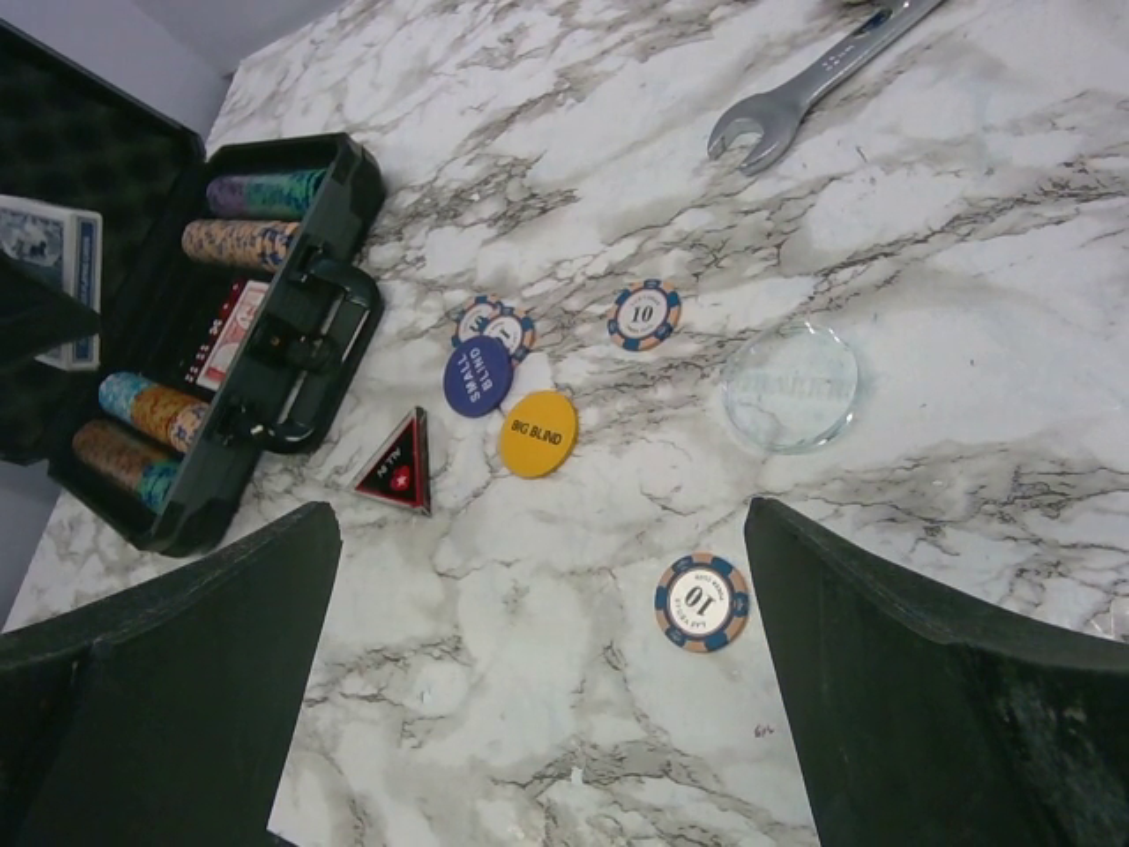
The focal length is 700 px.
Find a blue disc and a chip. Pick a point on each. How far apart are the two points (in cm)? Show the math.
Blue disc: pixel (480, 371), depth ≈ 39.4 cm
Chip: pixel (702, 592), depth ≈ 28.6 cm
Offset in the image plane ≈ 14.5 cm
Depth offset = 39.4 − 28.6 = 10.8 cm
Straight-line distance = √(offset in the image plane² + depth offset²) = √(14.5² + 10.8²) = 18.1 cm
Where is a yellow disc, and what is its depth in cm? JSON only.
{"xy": [542, 424], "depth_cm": 36.2}
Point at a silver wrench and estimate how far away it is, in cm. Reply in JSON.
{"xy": [773, 113], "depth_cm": 35.0}
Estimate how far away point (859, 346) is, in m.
0.290
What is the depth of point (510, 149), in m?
0.468
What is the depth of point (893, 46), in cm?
33.4
